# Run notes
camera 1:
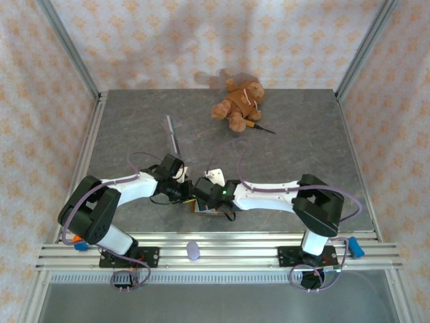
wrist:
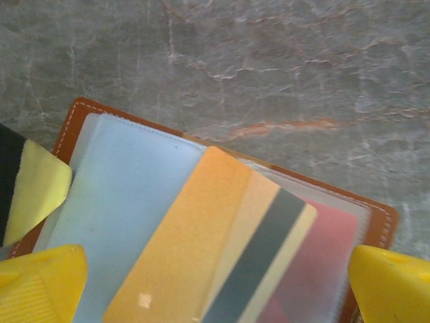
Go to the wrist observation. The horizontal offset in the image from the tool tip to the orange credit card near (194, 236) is 10 millimetres left.
